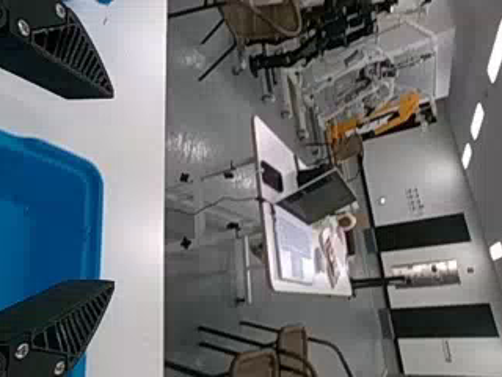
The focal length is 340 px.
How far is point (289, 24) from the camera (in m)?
2.076
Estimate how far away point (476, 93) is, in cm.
613.3
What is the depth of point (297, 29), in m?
2.046
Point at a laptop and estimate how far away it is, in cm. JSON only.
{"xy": [323, 195], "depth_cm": 120.6}
